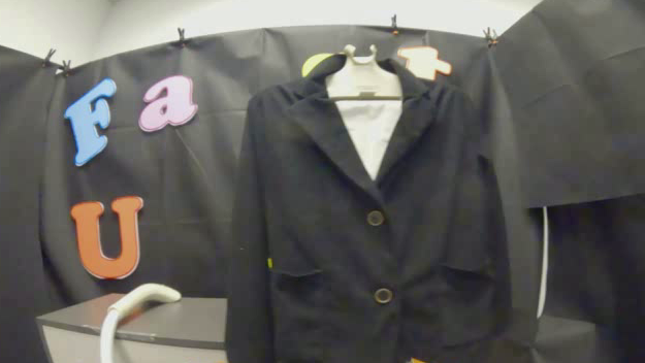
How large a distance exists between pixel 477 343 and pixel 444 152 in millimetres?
366

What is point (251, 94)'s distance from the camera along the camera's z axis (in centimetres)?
105.3

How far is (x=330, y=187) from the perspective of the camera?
19.97 inches

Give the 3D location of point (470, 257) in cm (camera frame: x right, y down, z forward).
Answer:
(23.2, 12.8, 47.2)

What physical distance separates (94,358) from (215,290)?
0.52 metres

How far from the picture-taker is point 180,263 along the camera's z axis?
0.95 m

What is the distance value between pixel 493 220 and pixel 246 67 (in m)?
0.95

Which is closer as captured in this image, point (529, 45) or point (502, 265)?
point (502, 265)

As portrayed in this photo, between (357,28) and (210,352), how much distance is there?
1.27m

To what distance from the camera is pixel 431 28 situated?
118.2 centimetres

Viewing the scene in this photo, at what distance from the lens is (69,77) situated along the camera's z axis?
1032mm

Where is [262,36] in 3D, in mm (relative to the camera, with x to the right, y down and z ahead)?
(-214, -623, 1101)

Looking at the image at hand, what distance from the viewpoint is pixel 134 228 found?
949mm

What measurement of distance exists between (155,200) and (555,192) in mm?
1234

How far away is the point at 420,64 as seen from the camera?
3.737 feet

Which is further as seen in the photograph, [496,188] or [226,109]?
[226,109]

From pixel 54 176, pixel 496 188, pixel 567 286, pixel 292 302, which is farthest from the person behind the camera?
pixel 54 176

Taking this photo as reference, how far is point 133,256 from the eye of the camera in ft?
3.05

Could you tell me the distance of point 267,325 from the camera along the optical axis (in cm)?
43.9

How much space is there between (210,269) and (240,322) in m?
0.56

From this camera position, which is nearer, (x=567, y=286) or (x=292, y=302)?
(x=292, y=302)

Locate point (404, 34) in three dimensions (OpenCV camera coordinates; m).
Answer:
(0.312, -0.683, 1.167)

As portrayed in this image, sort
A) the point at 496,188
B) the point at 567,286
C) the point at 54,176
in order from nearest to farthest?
the point at 496,188 → the point at 567,286 → the point at 54,176
